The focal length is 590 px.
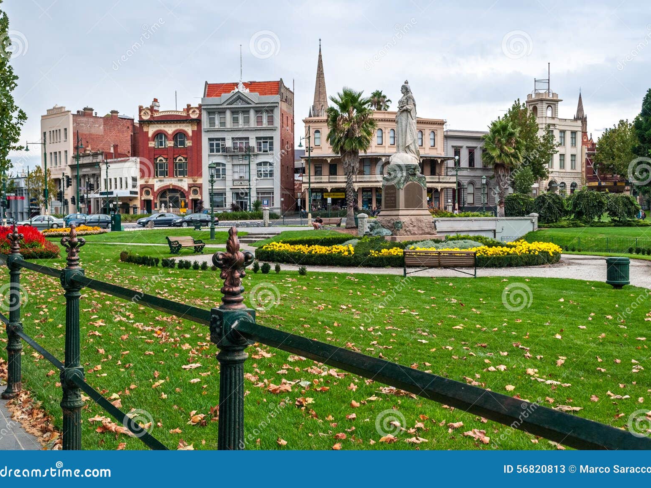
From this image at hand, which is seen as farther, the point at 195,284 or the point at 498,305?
the point at 195,284

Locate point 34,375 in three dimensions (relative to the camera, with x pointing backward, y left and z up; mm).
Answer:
(-6745, 3310, -1496)

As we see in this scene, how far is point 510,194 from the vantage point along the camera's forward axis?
48.3 metres

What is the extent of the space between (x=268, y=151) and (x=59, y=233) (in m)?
40.6

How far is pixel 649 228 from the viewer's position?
40779mm

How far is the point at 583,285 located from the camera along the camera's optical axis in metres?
15.2

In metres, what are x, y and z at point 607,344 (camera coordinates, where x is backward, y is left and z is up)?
(-8.91, -4.25, -1.52)

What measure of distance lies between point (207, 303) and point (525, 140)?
61.0m

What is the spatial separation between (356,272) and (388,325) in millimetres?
8592

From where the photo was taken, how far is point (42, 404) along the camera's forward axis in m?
5.66

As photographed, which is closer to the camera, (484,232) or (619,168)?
(484,232)

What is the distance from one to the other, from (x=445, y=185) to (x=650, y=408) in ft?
218

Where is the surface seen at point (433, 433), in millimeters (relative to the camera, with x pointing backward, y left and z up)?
(-5156, -944, -1657)

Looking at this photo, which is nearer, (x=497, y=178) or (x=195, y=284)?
(x=195, y=284)

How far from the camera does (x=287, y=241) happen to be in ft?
82.7

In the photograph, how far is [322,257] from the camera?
21032mm

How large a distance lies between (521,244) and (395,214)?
16.9ft

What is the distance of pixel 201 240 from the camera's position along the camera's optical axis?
94.0ft

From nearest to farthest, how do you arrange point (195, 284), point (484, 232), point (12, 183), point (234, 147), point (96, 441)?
point (96, 441)
point (195, 284)
point (484, 232)
point (12, 183)
point (234, 147)

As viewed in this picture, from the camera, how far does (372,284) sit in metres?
15.8

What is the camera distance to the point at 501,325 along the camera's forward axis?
1007 cm

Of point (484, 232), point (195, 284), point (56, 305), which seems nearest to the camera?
point (56, 305)

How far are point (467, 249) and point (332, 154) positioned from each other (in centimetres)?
4846
